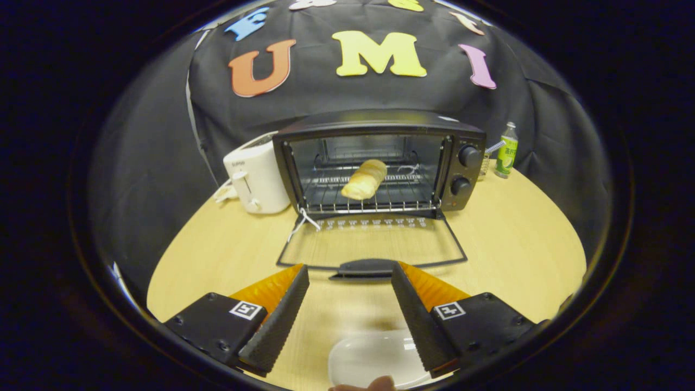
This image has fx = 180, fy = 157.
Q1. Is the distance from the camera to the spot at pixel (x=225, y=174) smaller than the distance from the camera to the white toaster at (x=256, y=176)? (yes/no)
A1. no

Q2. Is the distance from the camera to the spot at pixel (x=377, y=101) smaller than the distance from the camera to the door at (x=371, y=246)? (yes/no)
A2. no

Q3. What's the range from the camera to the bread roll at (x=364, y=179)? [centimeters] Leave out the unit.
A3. 26.1

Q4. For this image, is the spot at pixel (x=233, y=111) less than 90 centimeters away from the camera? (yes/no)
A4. yes

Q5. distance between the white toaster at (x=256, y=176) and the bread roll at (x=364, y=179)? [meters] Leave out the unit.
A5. 0.197

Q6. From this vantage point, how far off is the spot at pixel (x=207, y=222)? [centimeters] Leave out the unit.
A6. 35.7

